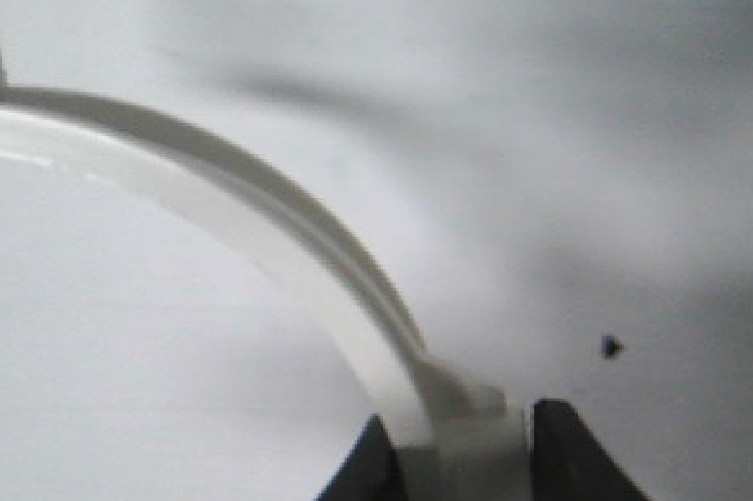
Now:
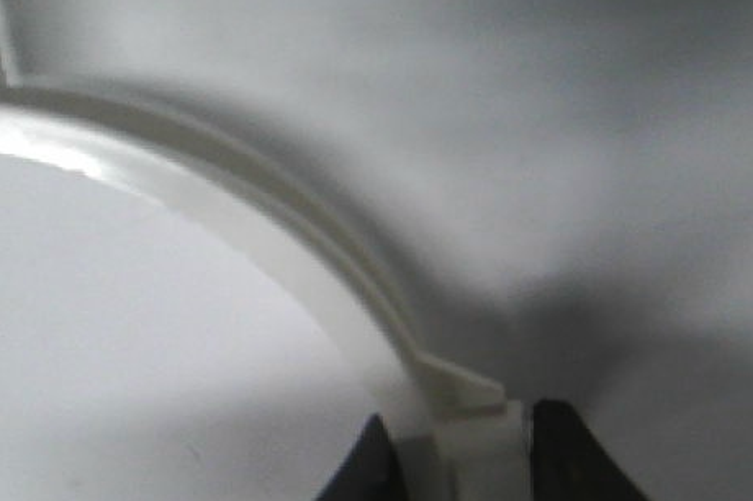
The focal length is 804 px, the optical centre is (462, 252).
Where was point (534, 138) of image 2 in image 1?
out of view
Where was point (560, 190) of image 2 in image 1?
out of view
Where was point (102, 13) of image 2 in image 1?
out of view
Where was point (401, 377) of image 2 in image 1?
moved
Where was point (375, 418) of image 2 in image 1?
on the gripper
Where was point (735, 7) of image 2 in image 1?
out of view
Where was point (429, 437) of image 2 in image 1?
moved
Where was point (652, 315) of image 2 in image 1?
out of view
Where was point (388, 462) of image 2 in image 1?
on the gripper
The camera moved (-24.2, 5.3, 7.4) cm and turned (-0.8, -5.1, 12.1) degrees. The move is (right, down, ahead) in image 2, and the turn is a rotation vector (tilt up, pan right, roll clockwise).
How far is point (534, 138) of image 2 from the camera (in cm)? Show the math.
Same point in image 1: out of view, so can't triangulate
Depth by eye: about 11.6 cm
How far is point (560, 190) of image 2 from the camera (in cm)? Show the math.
Same point in image 1: out of view, so can't triangulate
Depth by eye: about 11.8 cm
